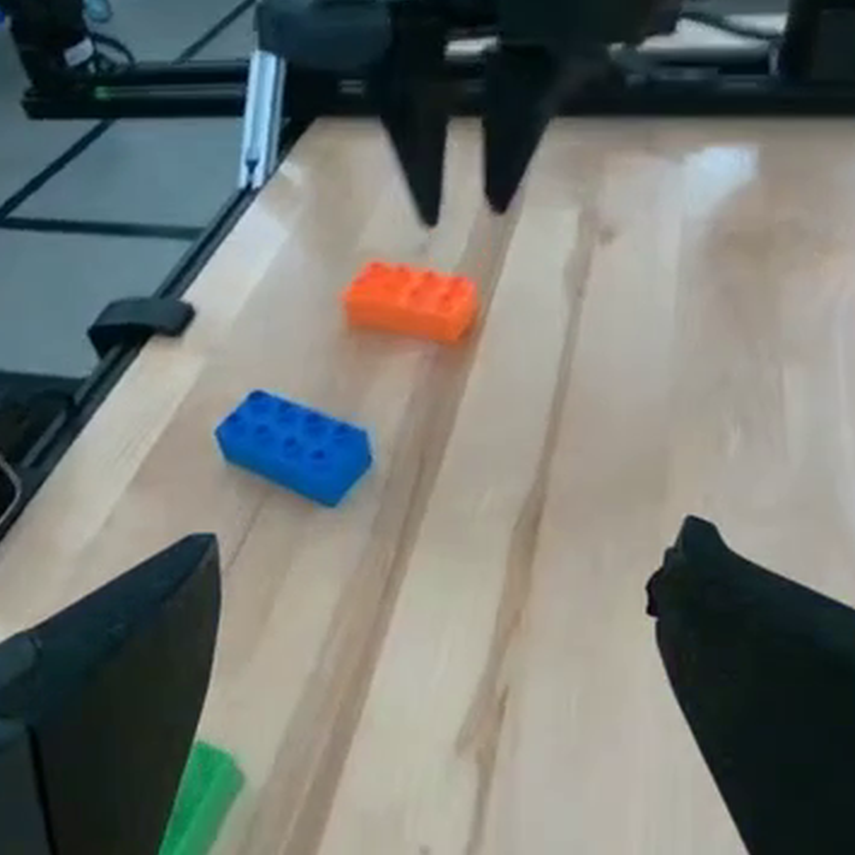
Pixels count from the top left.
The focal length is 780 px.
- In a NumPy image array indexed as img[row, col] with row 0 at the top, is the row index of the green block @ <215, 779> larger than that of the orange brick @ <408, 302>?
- yes
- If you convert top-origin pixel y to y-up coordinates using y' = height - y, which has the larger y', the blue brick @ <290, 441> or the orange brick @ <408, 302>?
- the orange brick
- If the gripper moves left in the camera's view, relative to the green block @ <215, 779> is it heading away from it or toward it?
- toward it
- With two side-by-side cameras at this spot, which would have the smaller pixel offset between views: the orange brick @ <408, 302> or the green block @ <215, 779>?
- the orange brick
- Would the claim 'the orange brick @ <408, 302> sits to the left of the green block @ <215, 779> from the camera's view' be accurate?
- no
